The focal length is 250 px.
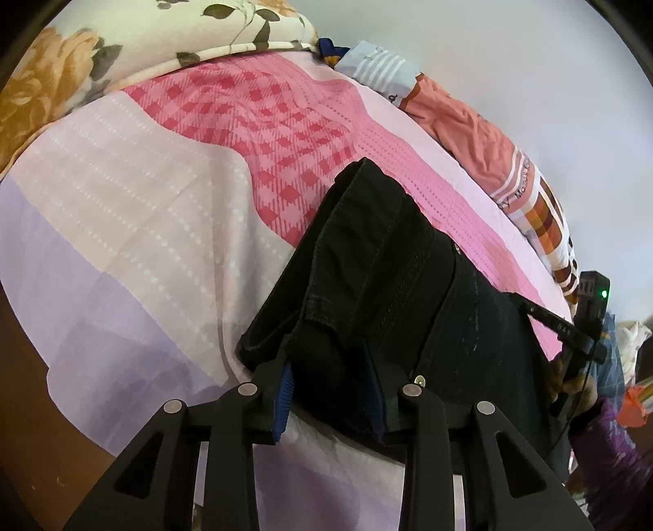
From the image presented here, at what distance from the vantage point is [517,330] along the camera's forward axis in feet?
0.783

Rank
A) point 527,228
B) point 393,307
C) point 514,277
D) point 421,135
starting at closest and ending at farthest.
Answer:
1. point 393,307
2. point 514,277
3. point 421,135
4. point 527,228

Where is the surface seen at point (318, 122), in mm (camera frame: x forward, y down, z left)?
(244, -171, 10)

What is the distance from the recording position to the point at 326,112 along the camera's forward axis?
0.837ft

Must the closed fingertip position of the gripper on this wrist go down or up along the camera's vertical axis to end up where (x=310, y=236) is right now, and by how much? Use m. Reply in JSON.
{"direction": "up", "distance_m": 0.056}

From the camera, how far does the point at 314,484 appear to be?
102 mm

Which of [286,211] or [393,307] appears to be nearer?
[393,307]

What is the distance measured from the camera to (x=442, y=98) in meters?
0.383

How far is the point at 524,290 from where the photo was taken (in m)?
0.353

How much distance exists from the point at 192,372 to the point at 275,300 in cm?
5.7

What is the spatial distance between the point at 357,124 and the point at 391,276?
9.63 inches

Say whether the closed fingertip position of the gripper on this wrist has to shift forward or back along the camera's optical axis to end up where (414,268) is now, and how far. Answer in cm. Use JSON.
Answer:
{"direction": "forward", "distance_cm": 2.5}

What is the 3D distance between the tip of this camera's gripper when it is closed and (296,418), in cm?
4.4

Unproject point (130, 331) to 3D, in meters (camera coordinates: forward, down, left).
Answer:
(0.096, 0.028, 0.098)

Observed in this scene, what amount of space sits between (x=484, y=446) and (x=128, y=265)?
173 millimetres

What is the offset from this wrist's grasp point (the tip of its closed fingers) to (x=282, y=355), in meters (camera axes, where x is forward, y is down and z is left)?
(-0.034, -0.003, 0.018)

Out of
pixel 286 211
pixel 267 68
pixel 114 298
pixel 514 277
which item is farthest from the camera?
pixel 514 277

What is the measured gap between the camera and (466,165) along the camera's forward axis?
43.8 cm

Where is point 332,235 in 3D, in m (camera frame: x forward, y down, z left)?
(0.129, -0.021, -0.003)

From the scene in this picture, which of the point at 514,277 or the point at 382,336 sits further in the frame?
the point at 514,277

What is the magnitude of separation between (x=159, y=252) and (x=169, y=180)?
0.059 metres

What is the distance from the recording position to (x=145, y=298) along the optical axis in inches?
4.22

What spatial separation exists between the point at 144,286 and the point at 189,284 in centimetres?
2.6

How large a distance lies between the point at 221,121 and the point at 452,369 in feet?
0.852

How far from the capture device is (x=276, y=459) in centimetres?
10.0

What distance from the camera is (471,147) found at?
1.361 ft

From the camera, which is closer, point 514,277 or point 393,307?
point 393,307
